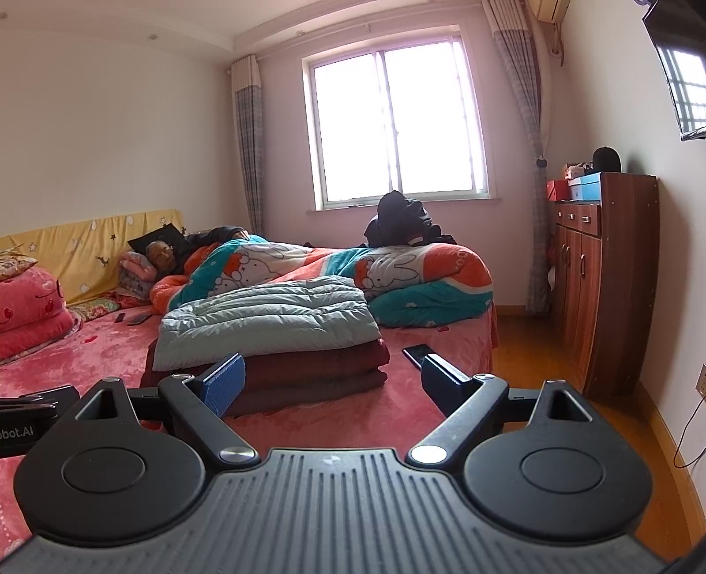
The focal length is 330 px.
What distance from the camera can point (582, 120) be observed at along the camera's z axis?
1423 millimetres

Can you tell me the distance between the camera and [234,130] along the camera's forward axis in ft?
8.461

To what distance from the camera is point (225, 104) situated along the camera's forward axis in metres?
2.476

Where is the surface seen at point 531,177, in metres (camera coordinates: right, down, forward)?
(1.157, -0.789, 1.797)

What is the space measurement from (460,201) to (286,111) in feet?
5.453

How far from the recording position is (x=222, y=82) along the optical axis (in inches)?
94.98

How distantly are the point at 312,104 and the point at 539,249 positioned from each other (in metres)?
2.119

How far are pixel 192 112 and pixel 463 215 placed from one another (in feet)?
7.775

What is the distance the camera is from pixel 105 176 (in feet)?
5.095

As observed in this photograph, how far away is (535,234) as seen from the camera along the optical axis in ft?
6.132

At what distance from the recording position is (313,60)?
2.277m

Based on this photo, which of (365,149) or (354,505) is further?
(365,149)

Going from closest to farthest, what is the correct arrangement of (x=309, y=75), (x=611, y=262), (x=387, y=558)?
(x=387, y=558), (x=611, y=262), (x=309, y=75)

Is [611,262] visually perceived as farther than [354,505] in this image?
Yes

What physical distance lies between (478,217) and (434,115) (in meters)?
0.830

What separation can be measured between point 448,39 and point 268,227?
2.219 m

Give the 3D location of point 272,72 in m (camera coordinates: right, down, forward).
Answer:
(-0.772, -2.072, 2.378)

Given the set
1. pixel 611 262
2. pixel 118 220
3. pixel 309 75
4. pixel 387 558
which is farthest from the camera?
pixel 309 75

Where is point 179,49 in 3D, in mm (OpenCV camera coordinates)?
(-1519, -2133, 1837)

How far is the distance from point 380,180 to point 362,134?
414mm

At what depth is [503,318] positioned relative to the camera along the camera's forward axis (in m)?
2.149

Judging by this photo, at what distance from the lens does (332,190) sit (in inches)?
99.76
